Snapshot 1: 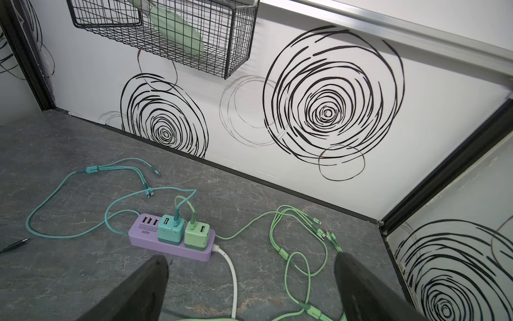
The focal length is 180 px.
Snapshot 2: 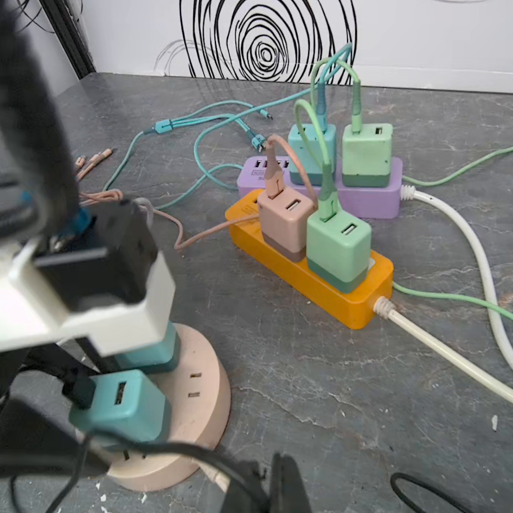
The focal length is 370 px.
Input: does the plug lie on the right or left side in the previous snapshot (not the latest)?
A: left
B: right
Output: A
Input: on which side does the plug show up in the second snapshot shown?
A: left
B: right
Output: B
